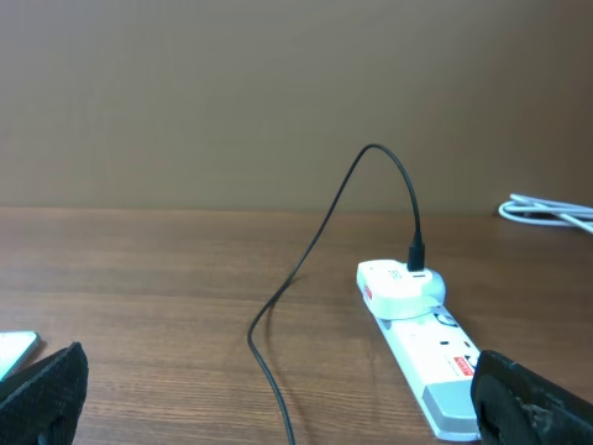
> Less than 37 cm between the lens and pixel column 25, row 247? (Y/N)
N
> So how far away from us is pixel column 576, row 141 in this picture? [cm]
59.3
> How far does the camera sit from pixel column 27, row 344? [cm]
34.6
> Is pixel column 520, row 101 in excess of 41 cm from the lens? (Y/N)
Y
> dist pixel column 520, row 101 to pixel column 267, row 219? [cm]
39.7
